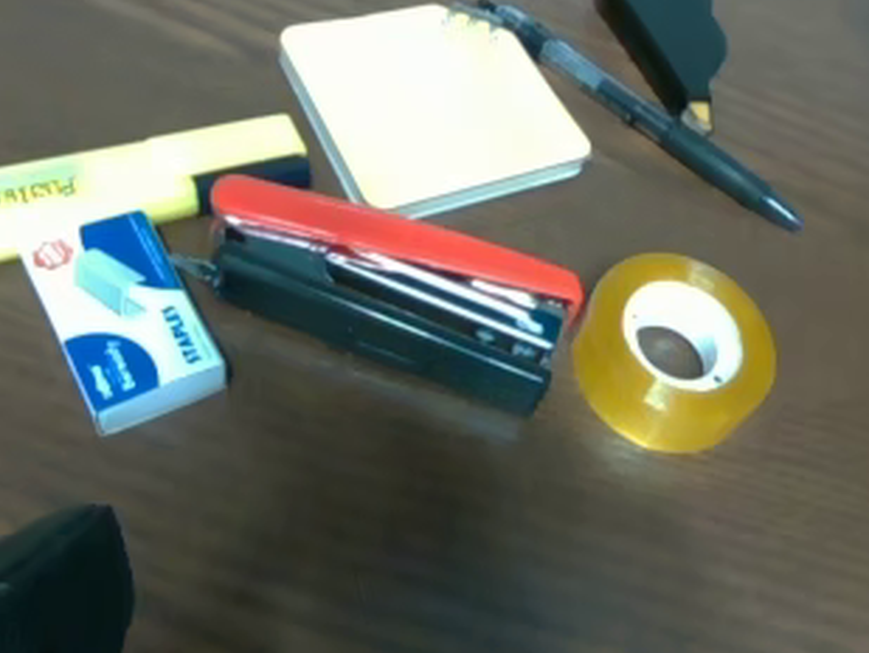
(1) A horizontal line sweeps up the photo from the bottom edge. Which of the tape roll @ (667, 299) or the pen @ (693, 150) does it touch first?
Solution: The tape roll
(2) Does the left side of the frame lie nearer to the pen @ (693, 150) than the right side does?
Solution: No
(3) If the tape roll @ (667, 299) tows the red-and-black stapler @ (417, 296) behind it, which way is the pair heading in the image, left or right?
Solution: Right
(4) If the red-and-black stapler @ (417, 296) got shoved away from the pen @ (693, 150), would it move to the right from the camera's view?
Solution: No
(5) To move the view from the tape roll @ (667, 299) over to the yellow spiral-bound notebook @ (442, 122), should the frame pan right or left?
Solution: Left
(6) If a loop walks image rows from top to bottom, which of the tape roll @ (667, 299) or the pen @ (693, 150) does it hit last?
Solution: The tape roll
